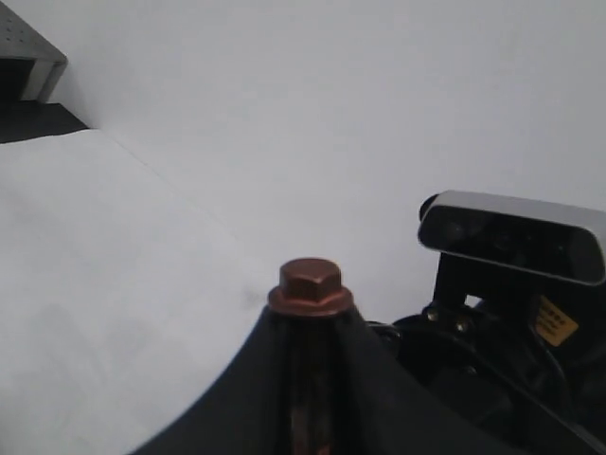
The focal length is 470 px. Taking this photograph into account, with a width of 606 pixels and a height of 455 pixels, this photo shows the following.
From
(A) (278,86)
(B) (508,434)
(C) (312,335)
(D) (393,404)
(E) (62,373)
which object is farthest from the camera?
(A) (278,86)

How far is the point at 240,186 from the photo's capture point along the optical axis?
687 mm

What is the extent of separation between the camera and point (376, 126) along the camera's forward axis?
0.604 metres

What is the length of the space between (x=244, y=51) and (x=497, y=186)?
0.371 m

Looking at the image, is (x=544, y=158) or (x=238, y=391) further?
(x=544, y=158)

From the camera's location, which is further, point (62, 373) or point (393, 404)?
point (62, 373)

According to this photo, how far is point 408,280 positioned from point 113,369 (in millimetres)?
385

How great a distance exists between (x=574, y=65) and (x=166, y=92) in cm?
52.6

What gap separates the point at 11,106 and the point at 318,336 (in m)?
0.725

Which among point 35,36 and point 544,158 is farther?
point 35,36

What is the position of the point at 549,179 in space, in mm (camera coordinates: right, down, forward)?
(290, -33, 556)

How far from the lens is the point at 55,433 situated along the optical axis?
1.167ft

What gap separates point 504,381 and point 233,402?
0.151m

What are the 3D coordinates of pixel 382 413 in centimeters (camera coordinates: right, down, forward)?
(1.2, 3.1, 7.0)

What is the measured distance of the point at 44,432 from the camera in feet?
1.151

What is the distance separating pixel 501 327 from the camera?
0.214 metres

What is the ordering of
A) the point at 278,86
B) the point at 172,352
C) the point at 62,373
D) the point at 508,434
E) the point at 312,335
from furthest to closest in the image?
1. the point at 278,86
2. the point at 172,352
3. the point at 62,373
4. the point at 508,434
5. the point at 312,335

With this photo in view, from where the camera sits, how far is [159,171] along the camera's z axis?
2.371 ft

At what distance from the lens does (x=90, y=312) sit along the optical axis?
1.522 feet

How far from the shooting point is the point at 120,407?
40.7cm

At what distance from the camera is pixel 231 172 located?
0.686 m

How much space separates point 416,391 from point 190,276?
0.552 meters

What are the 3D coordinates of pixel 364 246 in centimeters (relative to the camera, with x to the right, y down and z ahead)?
(8.4, 5.5, 65.1)
